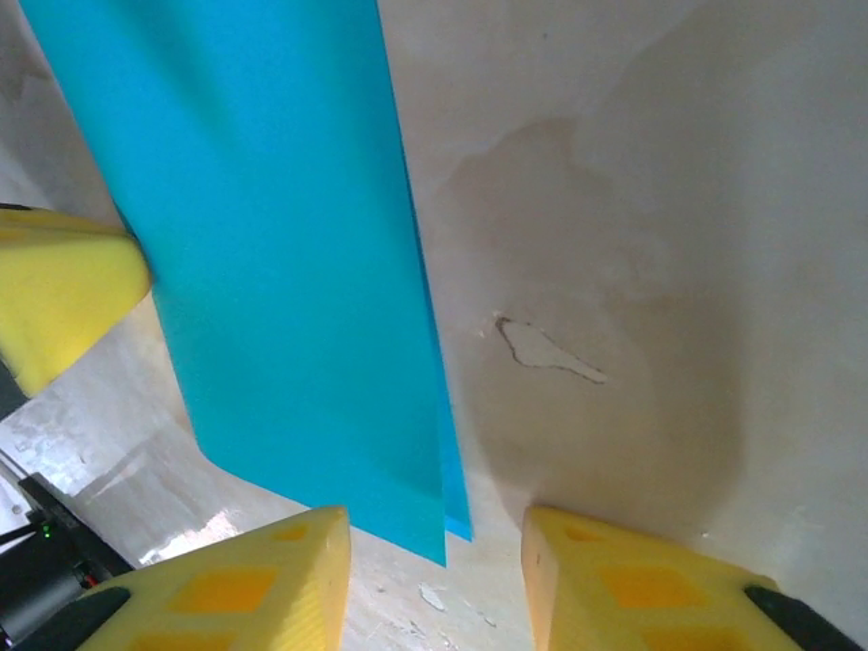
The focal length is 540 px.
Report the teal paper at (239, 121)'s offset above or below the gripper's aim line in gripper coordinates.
6.5 cm up
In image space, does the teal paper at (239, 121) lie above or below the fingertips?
above
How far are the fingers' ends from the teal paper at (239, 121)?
8.0 cm
